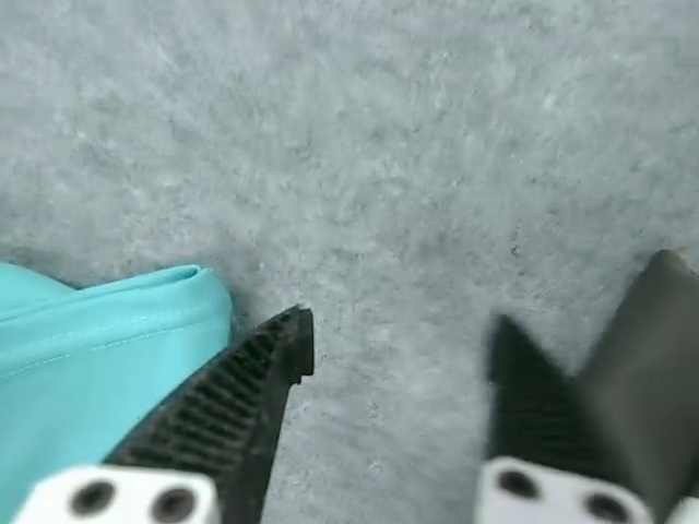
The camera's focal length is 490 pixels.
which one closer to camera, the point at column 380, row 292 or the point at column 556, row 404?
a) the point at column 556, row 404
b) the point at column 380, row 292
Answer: a)
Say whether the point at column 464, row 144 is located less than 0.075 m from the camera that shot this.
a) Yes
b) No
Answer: b)
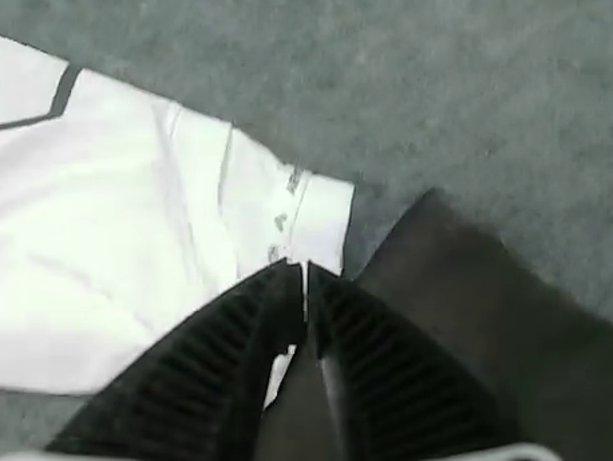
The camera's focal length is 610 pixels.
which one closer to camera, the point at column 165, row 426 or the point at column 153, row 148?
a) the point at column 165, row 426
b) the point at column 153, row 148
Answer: a)
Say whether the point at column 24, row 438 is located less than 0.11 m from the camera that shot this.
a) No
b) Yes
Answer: a)
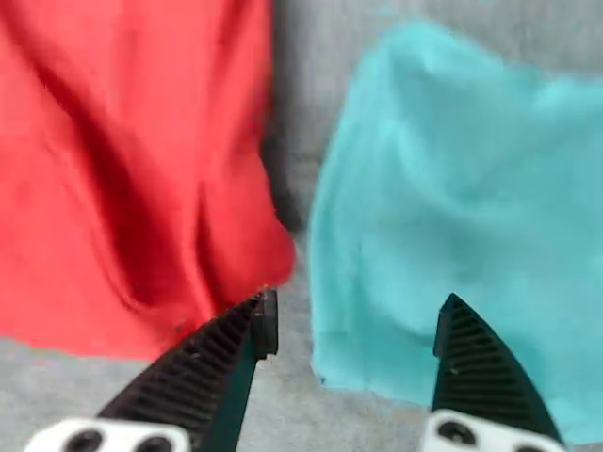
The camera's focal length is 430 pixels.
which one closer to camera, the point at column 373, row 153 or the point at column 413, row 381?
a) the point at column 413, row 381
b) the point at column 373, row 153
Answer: b)
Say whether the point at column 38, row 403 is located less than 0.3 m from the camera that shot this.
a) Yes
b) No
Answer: a)
